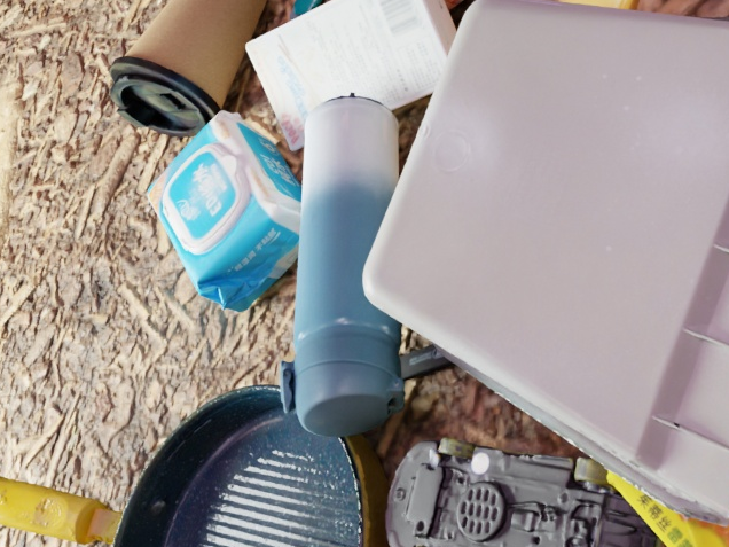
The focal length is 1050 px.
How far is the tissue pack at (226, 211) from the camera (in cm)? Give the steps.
Edge pixels: (175, 156), (286, 272)
True size across the view ≈ 11.3 cm
Size in the image = √((286 − 175)² + (272 − 156)²) = 161 px
Depth = focal length × true size ÷ size in the image = 1050 × 11.3 ÷ 161 = 73.7 cm
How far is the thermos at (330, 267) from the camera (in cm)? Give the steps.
Edge pixels: (343, 97), (343, 436)
True size across the view ≈ 20.7 cm
Size in the image = 436 − 97 = 339 px
Depth = focal length × true size ÷ size in the image = 1050 × 20.7 ÷ 339 = 64.1 cm
